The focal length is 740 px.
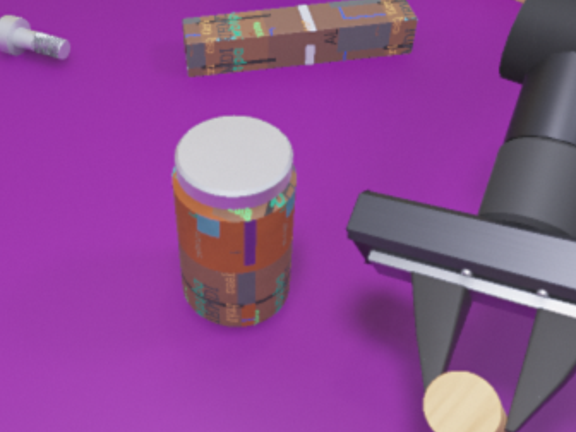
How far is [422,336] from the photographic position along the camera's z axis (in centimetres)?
39.9

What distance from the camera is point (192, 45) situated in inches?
26.33

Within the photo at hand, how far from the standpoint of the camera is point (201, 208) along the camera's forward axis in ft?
1.405

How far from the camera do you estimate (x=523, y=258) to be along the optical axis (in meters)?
0.383

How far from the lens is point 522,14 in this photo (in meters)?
0.426

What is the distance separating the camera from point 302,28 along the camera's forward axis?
0.686 meters
